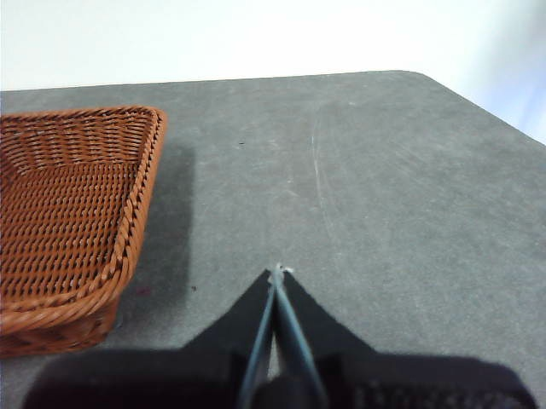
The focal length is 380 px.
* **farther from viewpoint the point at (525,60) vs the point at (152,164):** the point at (525,60)
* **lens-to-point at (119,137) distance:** 41 centimeters
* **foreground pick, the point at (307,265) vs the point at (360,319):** the point at (360,319)
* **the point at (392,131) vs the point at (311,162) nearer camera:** the point at (311,162)
